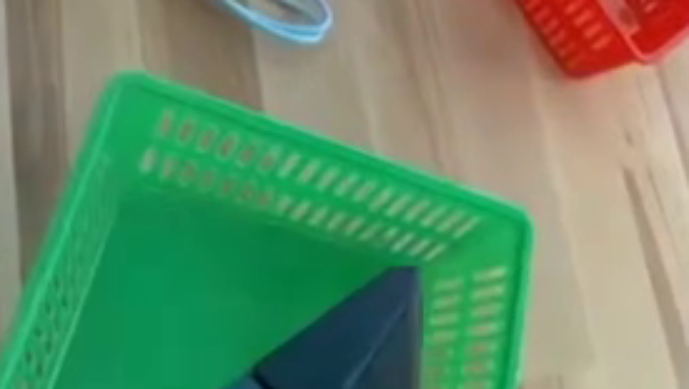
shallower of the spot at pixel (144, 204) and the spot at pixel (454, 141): The spot at pixel (144, 204).
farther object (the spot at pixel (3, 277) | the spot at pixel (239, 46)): The spot at pixel (239, 46).
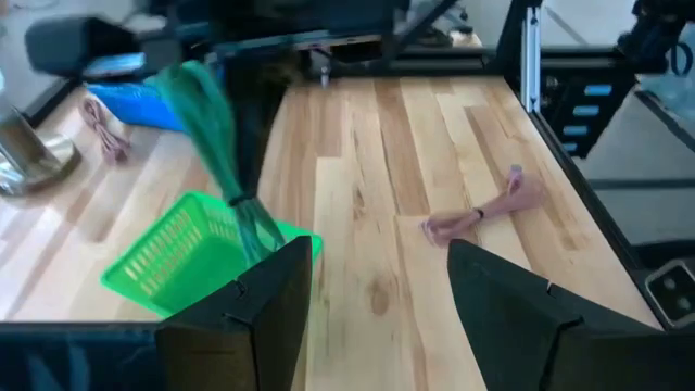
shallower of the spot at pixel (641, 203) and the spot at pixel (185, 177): The spot at pixel (185, 177).
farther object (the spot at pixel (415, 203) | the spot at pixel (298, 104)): The spot at pixel (298, 104).
